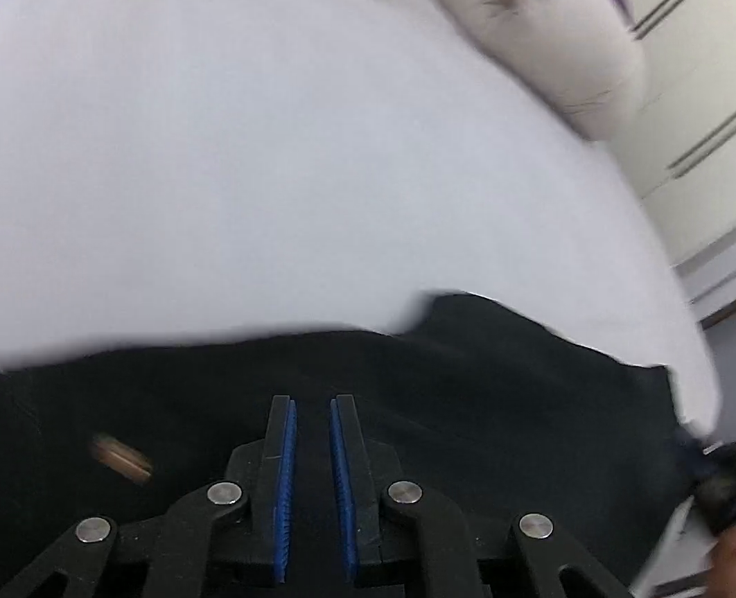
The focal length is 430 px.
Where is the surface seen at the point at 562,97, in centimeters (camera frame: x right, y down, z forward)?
(53.7, -53.5, 97.5)

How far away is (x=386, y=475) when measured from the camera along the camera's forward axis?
0.281ft

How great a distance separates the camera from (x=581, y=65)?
2.892ft

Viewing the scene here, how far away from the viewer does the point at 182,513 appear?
64 mm

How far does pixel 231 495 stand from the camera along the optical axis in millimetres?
72

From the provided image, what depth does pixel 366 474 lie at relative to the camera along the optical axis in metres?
0.085

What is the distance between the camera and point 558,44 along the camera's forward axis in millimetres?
862

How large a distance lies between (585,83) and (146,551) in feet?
4.024

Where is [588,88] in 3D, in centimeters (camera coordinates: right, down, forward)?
(60.5, -55.3, 93.0)

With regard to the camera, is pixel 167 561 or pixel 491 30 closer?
pixel 167 561

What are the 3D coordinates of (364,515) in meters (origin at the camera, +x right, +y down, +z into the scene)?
(0.000, 0.040, 0.073)

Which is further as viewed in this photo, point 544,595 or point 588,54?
point 588,54

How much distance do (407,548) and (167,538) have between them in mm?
41

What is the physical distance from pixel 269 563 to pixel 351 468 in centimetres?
3.0

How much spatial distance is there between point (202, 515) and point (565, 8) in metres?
1.205

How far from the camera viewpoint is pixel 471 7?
1.030m

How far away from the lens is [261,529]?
67 mm

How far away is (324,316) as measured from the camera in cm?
24.7

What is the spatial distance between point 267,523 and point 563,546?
5.5 centimetres

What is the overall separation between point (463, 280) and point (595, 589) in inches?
12.16
